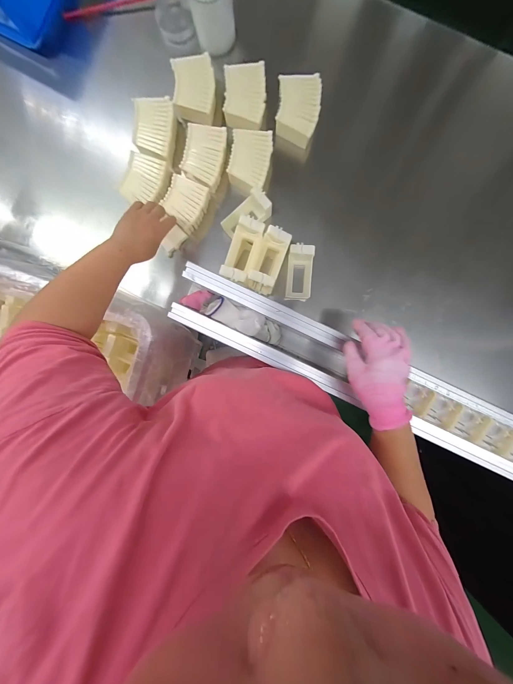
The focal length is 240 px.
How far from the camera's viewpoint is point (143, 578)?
13.8cm

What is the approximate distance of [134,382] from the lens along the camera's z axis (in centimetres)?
41.4

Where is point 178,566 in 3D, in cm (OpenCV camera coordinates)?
(-4.9, 14.0, 14.9)

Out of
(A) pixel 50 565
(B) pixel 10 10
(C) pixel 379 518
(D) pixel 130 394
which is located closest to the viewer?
(A) pixel 50 565

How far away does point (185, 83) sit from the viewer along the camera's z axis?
48.9cm

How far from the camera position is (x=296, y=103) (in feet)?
1.585

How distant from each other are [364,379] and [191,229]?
0.464 metres

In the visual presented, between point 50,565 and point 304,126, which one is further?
point 304,126

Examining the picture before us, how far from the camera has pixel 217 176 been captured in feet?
1.654

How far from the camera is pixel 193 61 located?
483mm

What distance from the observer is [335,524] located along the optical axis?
21.0 centimetres

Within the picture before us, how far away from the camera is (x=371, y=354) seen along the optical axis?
341mm

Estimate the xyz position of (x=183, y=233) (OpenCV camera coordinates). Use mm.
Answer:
(-161, -238, 525)

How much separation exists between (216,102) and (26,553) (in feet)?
2.472

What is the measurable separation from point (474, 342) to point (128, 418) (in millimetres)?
853

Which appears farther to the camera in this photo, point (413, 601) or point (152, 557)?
point (413, 601)

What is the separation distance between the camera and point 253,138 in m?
0.480

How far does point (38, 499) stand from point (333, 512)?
22.3cm

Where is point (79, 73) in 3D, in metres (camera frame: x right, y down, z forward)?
(-0.443, -0.672, 0.598)

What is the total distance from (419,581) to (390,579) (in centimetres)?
2.8

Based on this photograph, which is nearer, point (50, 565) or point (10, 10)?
point (50, 565)

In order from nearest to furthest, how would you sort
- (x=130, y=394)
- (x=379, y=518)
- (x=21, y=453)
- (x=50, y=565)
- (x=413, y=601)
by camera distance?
(x=50, y=565), (x=21, y=453), (x=413, y=601), (x=379, y=518), (x=130, y=394)

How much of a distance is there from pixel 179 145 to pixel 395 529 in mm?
755
